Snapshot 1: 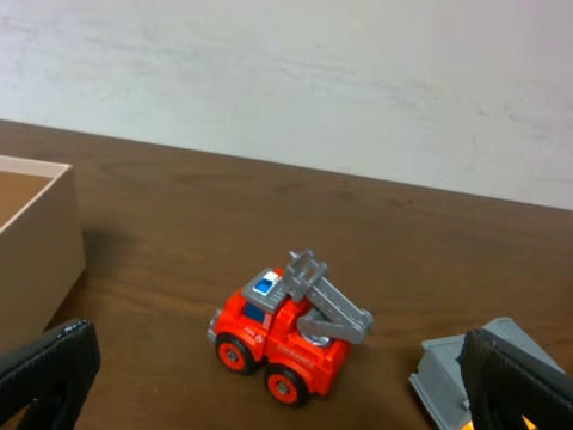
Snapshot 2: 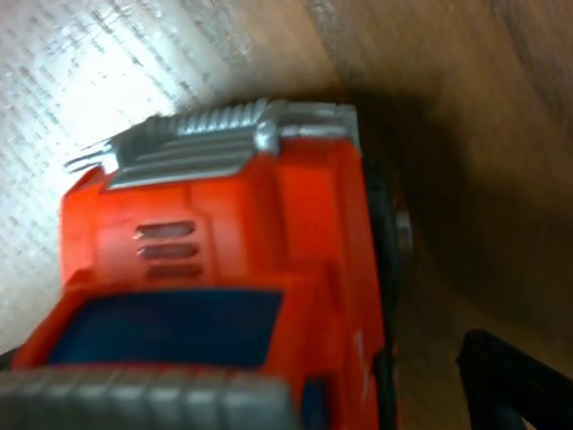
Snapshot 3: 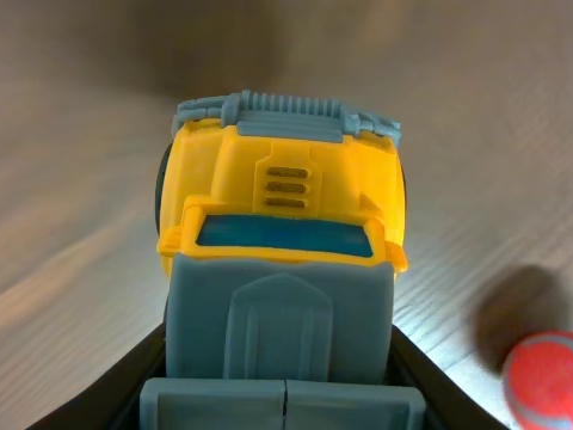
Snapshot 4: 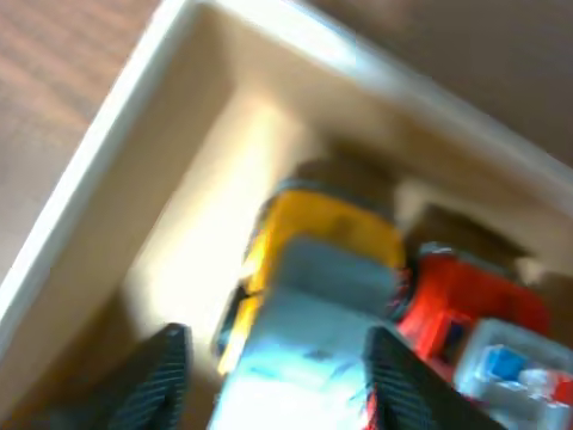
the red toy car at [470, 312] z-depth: 14.4 cm
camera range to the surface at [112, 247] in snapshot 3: 18.5 cm
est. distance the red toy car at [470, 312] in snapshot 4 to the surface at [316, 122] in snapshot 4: 10.0 cm
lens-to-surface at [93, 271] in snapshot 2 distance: 6.3 cm
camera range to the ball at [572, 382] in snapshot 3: 17.3 cm
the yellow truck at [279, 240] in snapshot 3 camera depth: 7.2 cm
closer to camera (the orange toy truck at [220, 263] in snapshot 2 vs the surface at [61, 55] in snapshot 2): the orange toy truck at [220, 263] in snapshot 2
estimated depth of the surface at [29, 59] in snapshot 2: 9.6 cm
